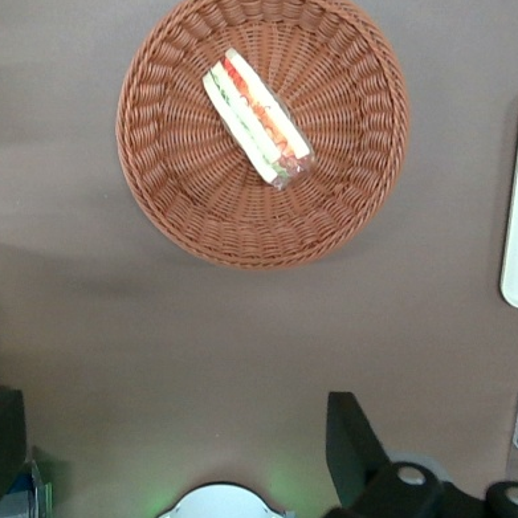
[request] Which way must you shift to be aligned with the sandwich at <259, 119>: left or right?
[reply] right
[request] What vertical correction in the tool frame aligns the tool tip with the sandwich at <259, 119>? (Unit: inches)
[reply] 4.1 up
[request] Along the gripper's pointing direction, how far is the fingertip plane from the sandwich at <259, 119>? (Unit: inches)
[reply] 13.1
